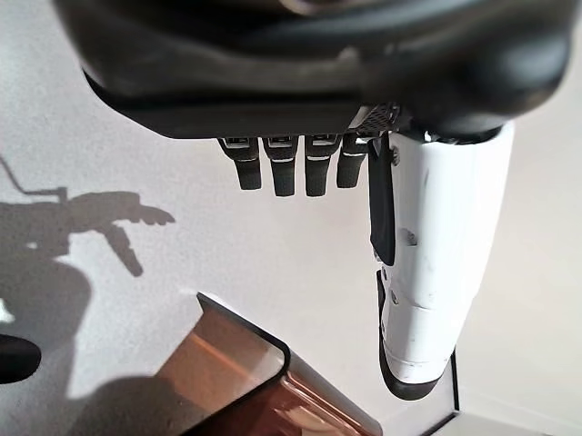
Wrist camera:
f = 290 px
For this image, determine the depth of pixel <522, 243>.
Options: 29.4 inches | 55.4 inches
55.4 inches
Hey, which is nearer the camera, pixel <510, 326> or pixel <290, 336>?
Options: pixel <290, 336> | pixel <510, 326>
pixel <290, 336>
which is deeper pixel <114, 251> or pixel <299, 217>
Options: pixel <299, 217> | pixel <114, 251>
pixel <299, 217>
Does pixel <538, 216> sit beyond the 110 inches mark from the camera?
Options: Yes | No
No
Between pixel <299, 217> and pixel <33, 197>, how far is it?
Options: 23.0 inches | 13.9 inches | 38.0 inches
23.0 inches
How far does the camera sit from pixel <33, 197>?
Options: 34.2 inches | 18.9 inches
18.9 inches
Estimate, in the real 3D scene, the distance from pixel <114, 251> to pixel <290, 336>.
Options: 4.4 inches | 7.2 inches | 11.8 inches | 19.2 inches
19.2 inches
